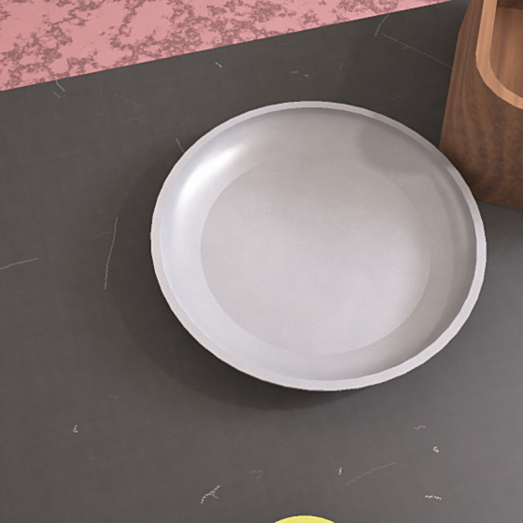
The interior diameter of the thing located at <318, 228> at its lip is 17.4 centimetres.
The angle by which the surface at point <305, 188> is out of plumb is 90°.
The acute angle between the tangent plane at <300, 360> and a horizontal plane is 26°.
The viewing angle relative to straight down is 28°.
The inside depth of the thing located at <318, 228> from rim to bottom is 1.9 centimetres.
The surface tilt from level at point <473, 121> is 90°.
